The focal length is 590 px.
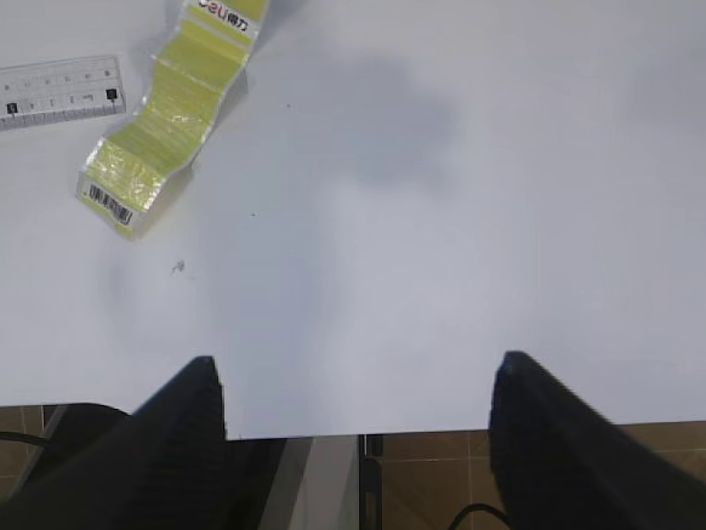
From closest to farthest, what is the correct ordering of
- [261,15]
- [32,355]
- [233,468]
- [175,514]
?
1. [175,514]
2. [261,15]
3. [32,355]
4. [233,468]

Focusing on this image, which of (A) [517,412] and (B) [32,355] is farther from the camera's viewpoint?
(B) [32,355]

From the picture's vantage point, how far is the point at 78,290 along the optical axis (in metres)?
0.327

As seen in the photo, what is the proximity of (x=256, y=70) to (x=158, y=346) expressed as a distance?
0.157 metres

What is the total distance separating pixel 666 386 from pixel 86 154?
0.331 meters

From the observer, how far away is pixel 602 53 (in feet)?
0.971

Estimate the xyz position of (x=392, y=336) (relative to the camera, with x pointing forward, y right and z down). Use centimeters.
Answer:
(32.3, 2.1, 3.9)

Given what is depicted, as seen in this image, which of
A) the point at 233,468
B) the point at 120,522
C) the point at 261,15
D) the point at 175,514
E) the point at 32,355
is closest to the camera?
the point at 120,522

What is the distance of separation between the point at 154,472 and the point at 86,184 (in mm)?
257

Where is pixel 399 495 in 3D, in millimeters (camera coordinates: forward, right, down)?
(1177, 91, 447)

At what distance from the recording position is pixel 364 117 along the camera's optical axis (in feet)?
1.005

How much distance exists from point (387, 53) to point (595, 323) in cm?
17.8

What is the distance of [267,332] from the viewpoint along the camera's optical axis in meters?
0.326

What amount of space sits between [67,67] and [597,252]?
0.291 meters

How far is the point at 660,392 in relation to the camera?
32.1 centimetres

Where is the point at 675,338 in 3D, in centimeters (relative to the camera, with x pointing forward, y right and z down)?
(31.6, 17.0, 3.9)

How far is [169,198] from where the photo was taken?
317 millimetres

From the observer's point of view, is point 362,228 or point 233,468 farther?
point 233,468

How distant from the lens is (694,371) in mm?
318

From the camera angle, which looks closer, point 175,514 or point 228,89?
point 175,514

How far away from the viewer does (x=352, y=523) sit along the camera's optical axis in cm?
96.0

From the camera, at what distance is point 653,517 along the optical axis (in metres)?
0.067

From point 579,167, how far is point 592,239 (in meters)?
0.038
